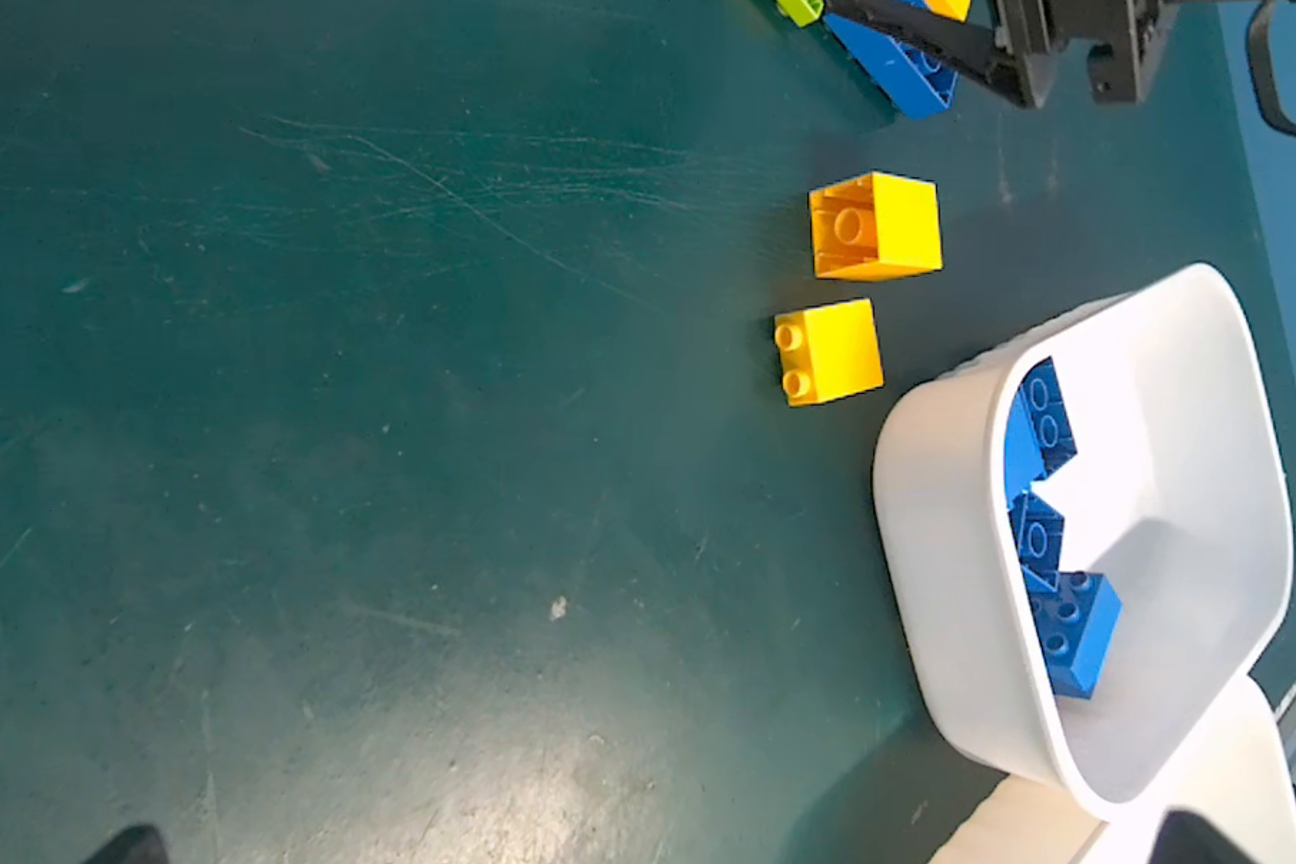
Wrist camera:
In the camera image, the yellow brick @ (872, 217) is absent from which side of the blue brick @ (1072, 617): right or left? -> right
Which is safer from a crop that removes the top part of the photo, the yellow brick @ (872, 217) or the blue brick @ (1072, 617)? -> the blue brick
To stop the yellow brick @ (872, 217) from being pushed sideways into the blue brick @ (1072, 617), which side of the yellow brick @ (872, 217) should a stopper go on, right or left, as the camera sees it? -> right
